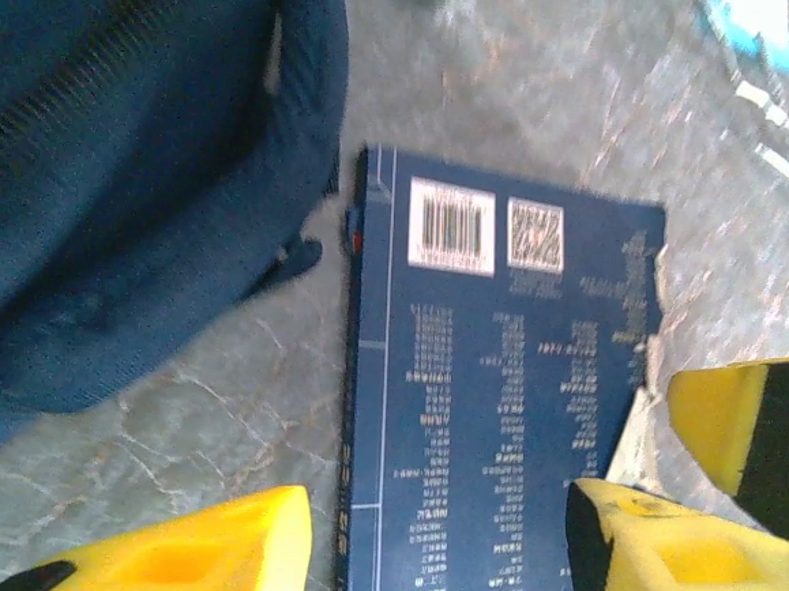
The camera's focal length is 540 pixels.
Input: Mirror this picture across its vertical midline: is the bag seen at (158, 180) now left or right of centre?
Output: Right.
Input: Measuring sideways from the bag seen at (158, 180), which edge of the frame, right or left, could a ruler reach only in the longest distance?
Output: Right.
